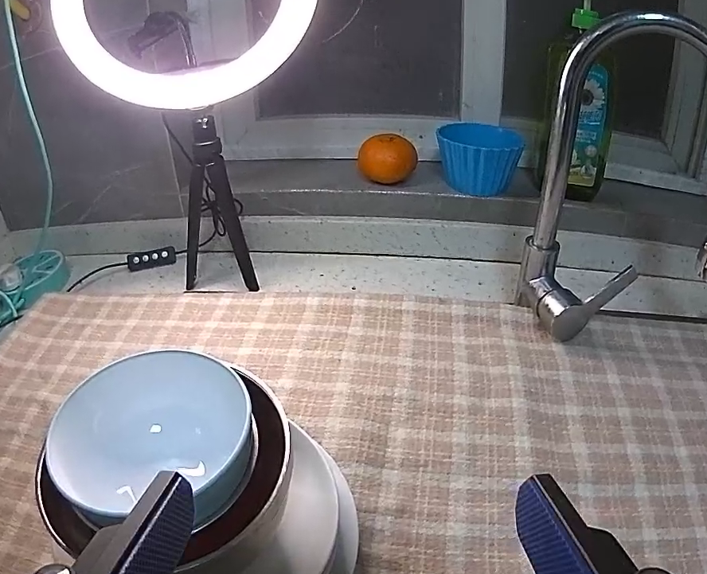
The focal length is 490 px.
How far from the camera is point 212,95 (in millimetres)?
462

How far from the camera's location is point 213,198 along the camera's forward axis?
1.866 feet

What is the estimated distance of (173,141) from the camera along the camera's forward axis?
0.60 metres

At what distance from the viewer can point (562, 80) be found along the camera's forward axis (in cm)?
36.2

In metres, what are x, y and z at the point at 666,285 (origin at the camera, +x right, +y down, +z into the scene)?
(0.428, -0.014, 0.578)

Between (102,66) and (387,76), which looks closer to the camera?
(102,66)

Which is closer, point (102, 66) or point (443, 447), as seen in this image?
point (443, 447)

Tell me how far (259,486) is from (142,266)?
506 millimetres

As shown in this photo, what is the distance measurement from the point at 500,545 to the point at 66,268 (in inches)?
25.81

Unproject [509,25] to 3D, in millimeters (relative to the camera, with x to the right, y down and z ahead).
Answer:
(207, -361, 579)

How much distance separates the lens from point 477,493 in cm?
31.6

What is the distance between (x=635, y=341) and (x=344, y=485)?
0.34m

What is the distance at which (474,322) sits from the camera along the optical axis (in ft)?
1.54

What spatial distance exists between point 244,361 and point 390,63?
0.46 metres

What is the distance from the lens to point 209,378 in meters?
0.25

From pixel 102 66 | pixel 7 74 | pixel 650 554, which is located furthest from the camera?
pixel 7 74

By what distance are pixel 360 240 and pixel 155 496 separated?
1.801ft

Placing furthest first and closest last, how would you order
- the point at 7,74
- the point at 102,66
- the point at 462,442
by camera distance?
the point at 7,74 → the point at 102,66 → the point at 462,442

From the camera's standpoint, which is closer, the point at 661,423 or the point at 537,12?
the point at 661,423

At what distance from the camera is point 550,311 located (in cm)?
43.0

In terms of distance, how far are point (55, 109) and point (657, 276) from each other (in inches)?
34.23

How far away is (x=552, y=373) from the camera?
40.9 centimetres

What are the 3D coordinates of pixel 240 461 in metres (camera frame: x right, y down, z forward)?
(-0.051, 0.076, 0.205)
